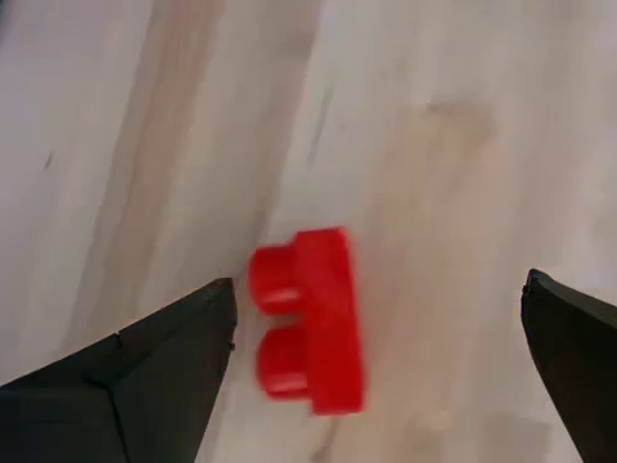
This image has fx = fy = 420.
the red brick at (307, 319) / the desk at (453, 153) distance: 10.3cm
point (153, 77) observed depth: 19.5cm
range delta the desk at (453, 153) minus the red brick at (307, 319): 3.7cm
Euclidean point (329, 103)–point (328, 308): 9.7cm
nearer the camera, point (328, 308) or point (329, 103): point (328, 308)
